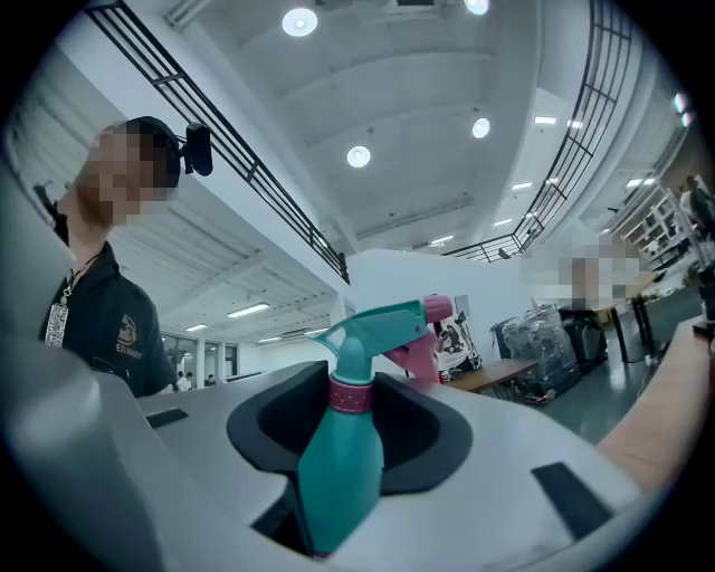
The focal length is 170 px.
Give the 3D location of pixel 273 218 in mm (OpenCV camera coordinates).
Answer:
(-894, -731, 1708)

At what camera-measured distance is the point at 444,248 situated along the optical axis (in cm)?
690.7

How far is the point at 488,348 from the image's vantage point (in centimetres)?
239.7

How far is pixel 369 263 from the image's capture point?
3.720 metres

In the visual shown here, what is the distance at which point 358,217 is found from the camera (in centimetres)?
535.9

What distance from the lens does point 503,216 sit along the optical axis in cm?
498.6

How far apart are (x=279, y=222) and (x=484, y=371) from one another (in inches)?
102.76

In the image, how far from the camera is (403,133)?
314.8 cm

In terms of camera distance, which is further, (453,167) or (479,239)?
(479,239)

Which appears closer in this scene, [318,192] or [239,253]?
[239,253]

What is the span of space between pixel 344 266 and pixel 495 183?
18.626 feet

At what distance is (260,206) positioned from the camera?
153.2cm

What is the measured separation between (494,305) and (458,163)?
405.3 centimetres

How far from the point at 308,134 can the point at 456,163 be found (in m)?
4.023

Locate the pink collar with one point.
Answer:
[351,396]

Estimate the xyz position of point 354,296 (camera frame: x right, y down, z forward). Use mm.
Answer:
(27, 269, 3541)

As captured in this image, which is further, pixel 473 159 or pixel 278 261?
pixel 473 159

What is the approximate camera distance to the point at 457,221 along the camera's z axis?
5.712 metres
